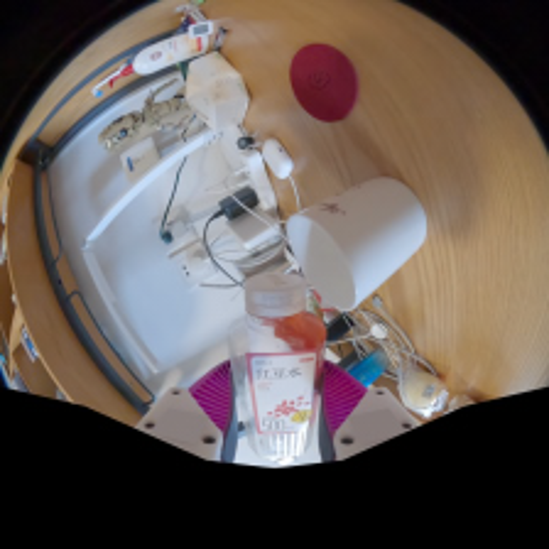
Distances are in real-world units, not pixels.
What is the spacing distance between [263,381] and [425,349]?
0.688 feet

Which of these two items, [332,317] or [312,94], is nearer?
[312,94]

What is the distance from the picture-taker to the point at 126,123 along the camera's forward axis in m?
0.225

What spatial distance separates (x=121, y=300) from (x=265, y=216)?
0.388m

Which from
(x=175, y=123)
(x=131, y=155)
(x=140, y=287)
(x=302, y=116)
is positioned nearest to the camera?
(x=302, y=116)

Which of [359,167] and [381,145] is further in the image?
[359,167]

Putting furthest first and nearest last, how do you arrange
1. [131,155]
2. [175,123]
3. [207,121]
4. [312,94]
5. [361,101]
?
1. [131,155]
2. [175,123]
3. [207,121]
4. [312,94]
5. [361,101]

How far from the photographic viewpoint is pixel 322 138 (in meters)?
0.183

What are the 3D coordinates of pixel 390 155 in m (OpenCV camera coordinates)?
(0.089, -0.091, 0.129)

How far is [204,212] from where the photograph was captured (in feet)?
1.445

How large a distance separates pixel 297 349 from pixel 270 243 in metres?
0.277

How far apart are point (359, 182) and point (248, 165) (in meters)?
0.210

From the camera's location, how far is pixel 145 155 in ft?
1.108

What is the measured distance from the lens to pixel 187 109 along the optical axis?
0.291m

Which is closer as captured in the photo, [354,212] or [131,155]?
[354,212]

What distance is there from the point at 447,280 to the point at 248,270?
28.4 cm

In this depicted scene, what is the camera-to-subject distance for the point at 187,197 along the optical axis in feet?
1.392

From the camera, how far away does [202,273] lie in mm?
450

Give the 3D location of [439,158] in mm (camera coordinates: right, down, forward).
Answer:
(108, -76, 91)

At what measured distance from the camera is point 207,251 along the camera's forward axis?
0.435m

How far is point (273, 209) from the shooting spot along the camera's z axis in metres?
0.380

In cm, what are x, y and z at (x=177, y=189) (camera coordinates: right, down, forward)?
(-21.5, -18.5, 41.3)

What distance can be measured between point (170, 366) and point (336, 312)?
42.9 centimetres
